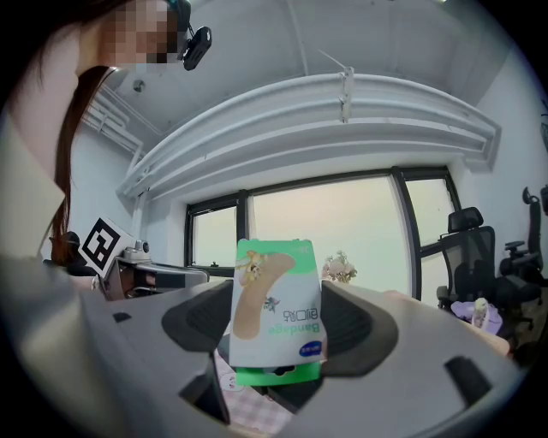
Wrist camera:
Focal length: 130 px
**Tell me: the surface at (173, 218) or the surface at (320, 109), which is nearer the camera?**
the surface at (320, 109)

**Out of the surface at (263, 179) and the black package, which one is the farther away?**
not found

**Is the surface at (316, 103) nearer to the camera than the surface at (306, 133), or the other way round?**
the surface at (316, 103)

**Point to the package.**
(276, 313)

